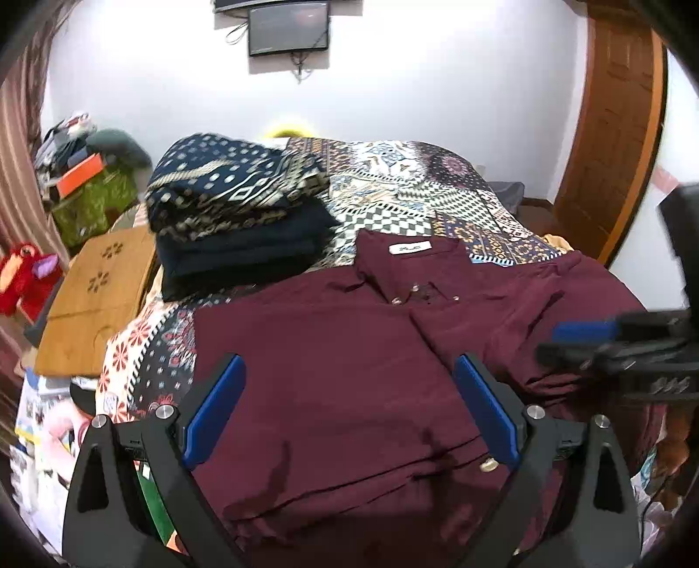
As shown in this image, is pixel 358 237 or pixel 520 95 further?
pixel 520 95

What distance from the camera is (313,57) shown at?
993 mm

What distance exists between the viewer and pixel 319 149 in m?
0.690

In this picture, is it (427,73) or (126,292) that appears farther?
(427,73)

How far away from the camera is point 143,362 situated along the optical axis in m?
0.231

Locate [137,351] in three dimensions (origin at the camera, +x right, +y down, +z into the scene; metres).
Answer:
(-0.259, 0.083, 0.239)

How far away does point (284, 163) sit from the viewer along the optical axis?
30.1cm

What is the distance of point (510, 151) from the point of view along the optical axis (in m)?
1.500

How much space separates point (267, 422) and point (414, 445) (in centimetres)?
11.9

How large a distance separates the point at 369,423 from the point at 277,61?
59.36 inches

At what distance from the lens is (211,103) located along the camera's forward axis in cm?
104.5

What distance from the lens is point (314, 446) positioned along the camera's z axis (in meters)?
0.174

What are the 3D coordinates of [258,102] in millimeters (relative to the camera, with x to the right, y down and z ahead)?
(-487, -948, 1111)

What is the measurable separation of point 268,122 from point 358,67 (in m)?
0.565

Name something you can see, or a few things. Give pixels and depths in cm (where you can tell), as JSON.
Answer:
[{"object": "wooden door", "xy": [612, 131]}, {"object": "maroon button-up shirt", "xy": [350, 332], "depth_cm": 27.2}, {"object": "red plush toy", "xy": [22, 275]}, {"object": "patterned bedspread", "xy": [437, 184], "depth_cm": 65.9}, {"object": "wooden board", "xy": [96, 297]}]

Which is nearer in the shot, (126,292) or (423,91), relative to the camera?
(126,292)

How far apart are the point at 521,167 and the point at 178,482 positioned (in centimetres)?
225.0

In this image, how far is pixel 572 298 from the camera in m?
0.273
